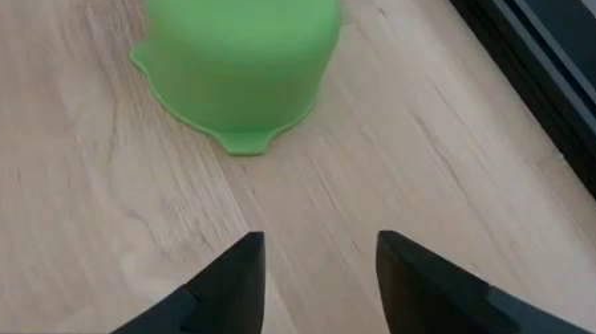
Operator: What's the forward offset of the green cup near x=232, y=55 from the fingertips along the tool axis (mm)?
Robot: 48
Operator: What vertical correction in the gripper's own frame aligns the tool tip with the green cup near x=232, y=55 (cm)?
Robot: up 4.3
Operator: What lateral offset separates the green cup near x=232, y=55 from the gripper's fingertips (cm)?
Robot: left 2.5
